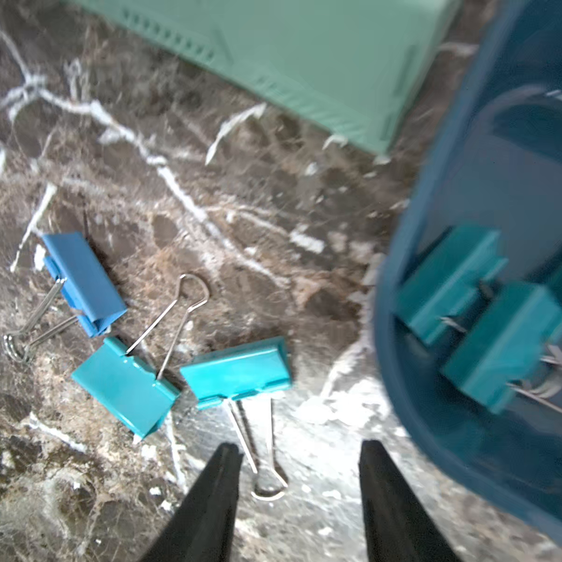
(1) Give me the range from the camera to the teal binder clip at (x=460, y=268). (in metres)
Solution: 0.135
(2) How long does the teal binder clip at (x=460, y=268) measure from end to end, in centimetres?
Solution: 5.3
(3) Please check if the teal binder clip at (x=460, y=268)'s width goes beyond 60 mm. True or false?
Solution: false
